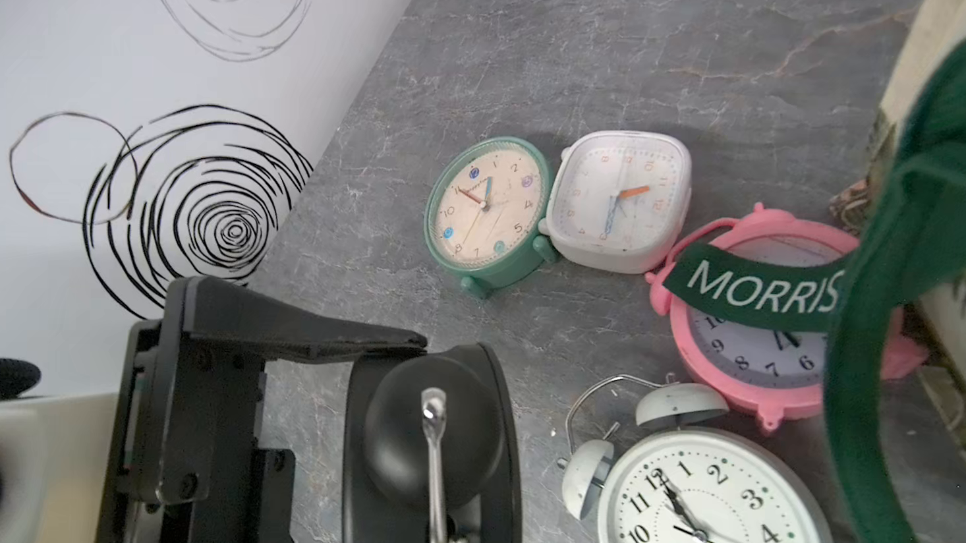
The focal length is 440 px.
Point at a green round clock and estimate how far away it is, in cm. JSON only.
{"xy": [490, 210], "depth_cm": 39.2}
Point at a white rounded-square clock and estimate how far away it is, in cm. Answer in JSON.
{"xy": [621, 200], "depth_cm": 31.9}
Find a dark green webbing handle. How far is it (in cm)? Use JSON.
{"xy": [764, 292], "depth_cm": 24.4}
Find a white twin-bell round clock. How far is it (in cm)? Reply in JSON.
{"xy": [706, 540], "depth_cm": 23.1}
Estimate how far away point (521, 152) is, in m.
0.388
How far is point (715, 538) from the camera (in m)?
0.233
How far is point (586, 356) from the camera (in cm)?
33.9
